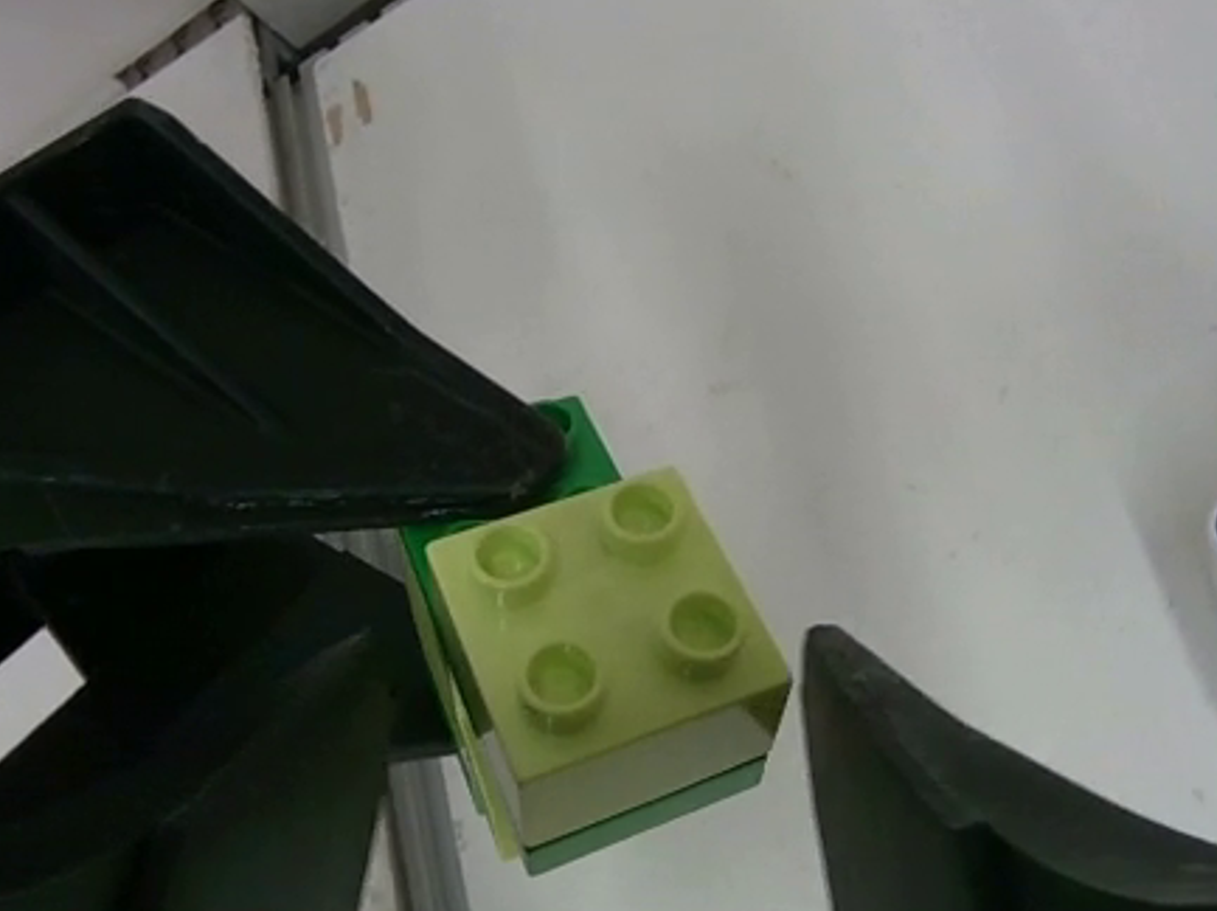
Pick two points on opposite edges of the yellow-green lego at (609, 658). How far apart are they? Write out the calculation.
True size ≈ 3.5 cm
Edge pixels: (549, 505), (665, 798)
Size in the image = √((665 - 549)² + (798 - 505)²) = 315 px
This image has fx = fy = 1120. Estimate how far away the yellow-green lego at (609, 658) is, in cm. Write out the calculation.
Depth = focal length · true size / size in the image = 1120 · 3.5 / 315 = 12.4 cm
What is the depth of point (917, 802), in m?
0.087
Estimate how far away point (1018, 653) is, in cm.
36.3
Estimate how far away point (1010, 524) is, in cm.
37.3
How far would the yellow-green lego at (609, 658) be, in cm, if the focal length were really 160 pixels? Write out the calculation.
Depth = focal length · true size / size in the image = 160 · 3.5 / 315 = 1.8 cm
